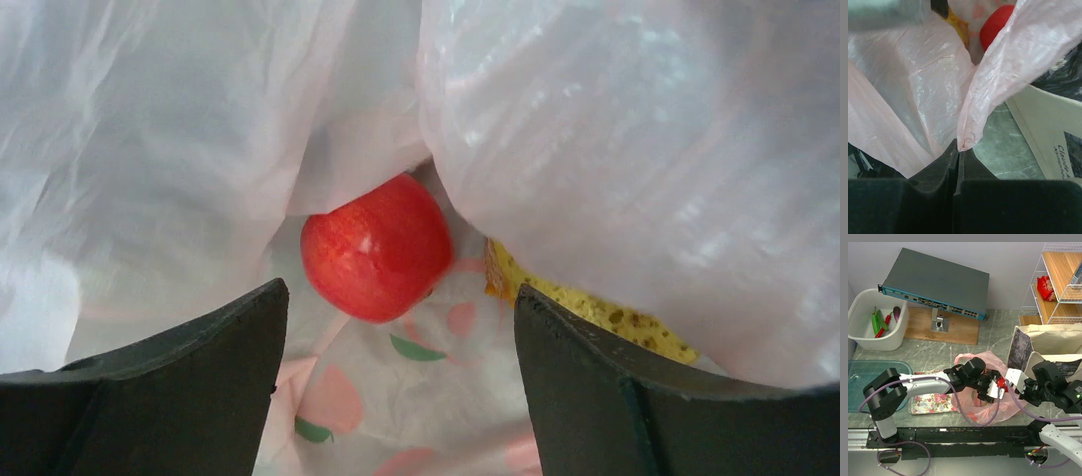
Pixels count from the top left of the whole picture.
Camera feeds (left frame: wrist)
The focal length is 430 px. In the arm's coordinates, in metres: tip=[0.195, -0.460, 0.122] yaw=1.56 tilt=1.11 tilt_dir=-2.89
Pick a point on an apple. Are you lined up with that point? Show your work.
Apple: at (376, 248)
Spot straight below the gripper: (491, 298)
Offset right in the picture ≈ -0.036 m
Offset up in the picture ≈ 0.022 m
Picture right, in the arm's axes = (cos(yaw), sin(yaw)) = (cos(1.56), sin(1.56)) = (0.011, 1.000)
Picture up, in the arm's axes = (-sin(yaw), cos(yaw)) = (-1.000, 0.011)
Move = offset right · picture right + offset up · picture up = -0.036 · (0.011, 1.000) + 0.022 · (-1.000, 0.011) = (-0.022, -0.036) m
New position = tip + move = (0.195, -0.460) + (-0.022, -0.036) = (0.173, -0.496) m
Distance to move = √((-0.022)² + (-0.036)²) = 0.042 m
Lined up (within 0.02 m)? 0.042 ≥ 0.02, so no
